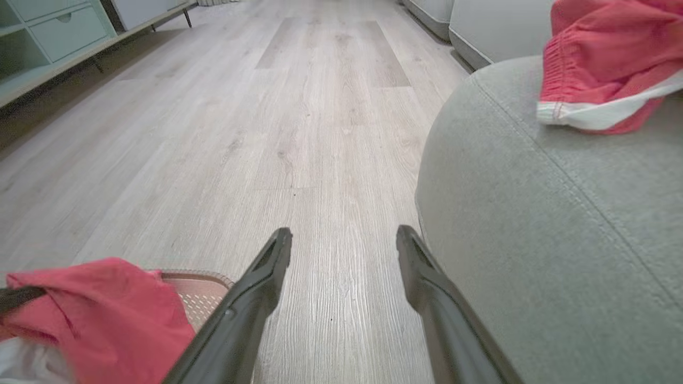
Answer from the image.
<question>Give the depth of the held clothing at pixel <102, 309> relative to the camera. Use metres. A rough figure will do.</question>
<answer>0.25</answer>
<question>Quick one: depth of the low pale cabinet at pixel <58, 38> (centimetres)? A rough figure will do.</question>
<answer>109</answer>
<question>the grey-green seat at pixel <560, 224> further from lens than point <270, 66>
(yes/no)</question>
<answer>no</answer>
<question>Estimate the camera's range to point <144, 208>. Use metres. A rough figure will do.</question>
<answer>0.69</answer>
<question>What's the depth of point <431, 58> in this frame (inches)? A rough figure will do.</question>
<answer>55</answer>
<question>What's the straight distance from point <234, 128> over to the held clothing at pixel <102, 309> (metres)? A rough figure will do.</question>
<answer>0.81</answer>
